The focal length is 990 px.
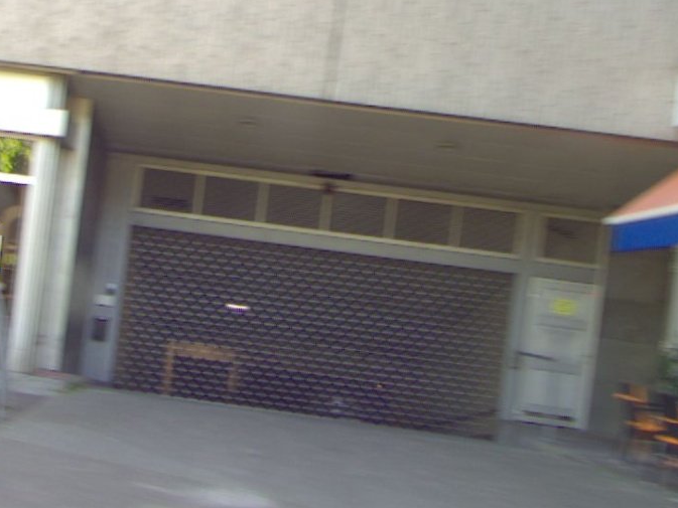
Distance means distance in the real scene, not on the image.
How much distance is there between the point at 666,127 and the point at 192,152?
20.0 feet

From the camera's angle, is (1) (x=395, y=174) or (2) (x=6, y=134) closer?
(2) (x=6, y=134)

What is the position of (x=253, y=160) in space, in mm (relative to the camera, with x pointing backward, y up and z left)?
(-14162, 1272, 1243)

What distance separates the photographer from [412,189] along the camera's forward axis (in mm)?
14665

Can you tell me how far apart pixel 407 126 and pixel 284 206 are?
289 centimetres

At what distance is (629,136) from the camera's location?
458 inches

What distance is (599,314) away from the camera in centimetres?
1459

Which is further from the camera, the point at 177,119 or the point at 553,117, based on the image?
the point at 177,119

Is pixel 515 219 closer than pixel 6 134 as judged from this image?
No

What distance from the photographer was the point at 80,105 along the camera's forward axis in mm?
12320

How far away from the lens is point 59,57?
11.1 m

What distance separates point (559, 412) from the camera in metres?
14.6

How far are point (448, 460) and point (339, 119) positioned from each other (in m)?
4.33

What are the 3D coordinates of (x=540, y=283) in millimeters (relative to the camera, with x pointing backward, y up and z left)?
(-14606, -417, -2772)

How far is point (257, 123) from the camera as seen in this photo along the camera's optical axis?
12486mm

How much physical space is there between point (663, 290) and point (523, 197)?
7.45 ft

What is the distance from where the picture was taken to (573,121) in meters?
11.6

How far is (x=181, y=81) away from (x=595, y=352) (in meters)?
7.08

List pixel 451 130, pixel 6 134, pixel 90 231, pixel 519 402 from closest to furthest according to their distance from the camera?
pixel 6 134 → pixel 451 130 → pixel 90 231 → pixel 519 402

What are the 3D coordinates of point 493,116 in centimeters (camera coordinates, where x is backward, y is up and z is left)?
(-1152, 147, -166)

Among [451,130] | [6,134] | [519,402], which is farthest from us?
[519,402]

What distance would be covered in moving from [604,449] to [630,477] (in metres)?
2.36

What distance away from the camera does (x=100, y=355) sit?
1410 centimetres
